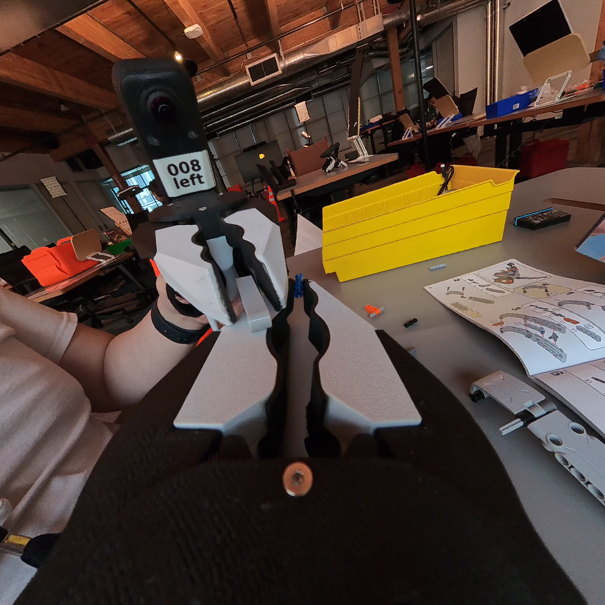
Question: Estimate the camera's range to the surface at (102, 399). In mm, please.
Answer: 346 millimeters

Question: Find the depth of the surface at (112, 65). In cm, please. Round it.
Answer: 422 centimeters

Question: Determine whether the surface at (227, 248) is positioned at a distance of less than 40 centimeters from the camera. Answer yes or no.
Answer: Yes

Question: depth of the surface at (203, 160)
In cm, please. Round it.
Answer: 20 centimeters

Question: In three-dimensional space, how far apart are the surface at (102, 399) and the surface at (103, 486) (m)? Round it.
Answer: 0.39 meters

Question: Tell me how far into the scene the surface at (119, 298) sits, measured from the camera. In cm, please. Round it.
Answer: 368 centimeters

